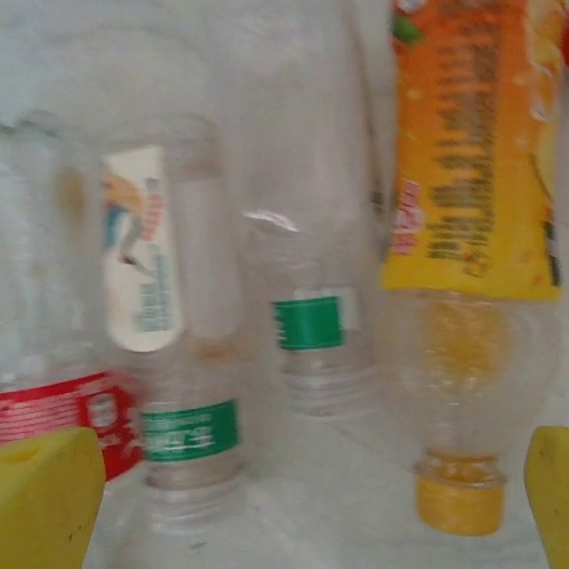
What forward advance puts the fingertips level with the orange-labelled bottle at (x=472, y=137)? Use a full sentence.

Looking down the gripper's axis, the fingertips are behind the orange-labelled bottle at (x=472, y=137) by 10 cm.

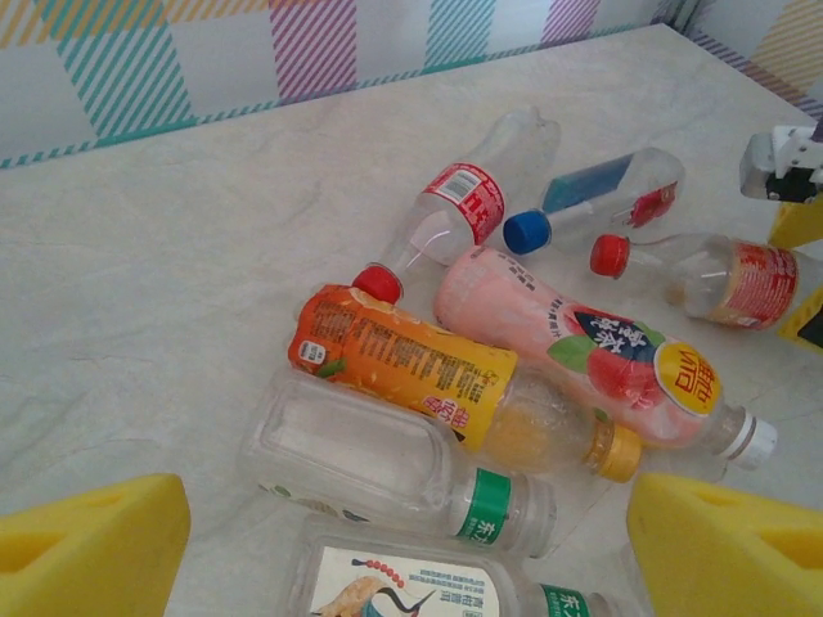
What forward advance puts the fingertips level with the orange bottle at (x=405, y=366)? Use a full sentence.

Looking down the gripper's axis, the fingertips are behind the orange bottle at (x=405, y=366) by 17 cm.

